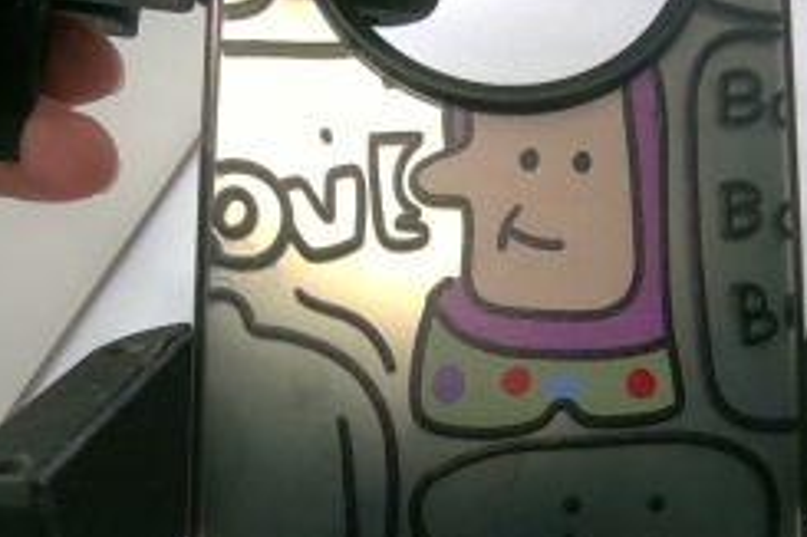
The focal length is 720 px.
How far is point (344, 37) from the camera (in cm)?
9.0
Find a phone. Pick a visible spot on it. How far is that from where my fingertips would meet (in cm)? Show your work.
Where the fingertips would meet: at (503, 416), depth: about 11.2 cm
Phone: at (499, 532), depth: about 8.5 cm
Forward = object depth - fingertip depth = 8.5 - 11.2 = -2.7 cm
Right of the fingertips: about -0.3 cm
Down from the fingertips: about 1.2 cm
Straight-line distance = sqrt(forward^2 + right^2 + down^2) = sqrt((-2.7)^2 + (-0.3)^2 + 1.2^2) = 3.0 cm
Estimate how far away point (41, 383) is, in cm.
30.3
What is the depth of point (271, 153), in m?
0.090
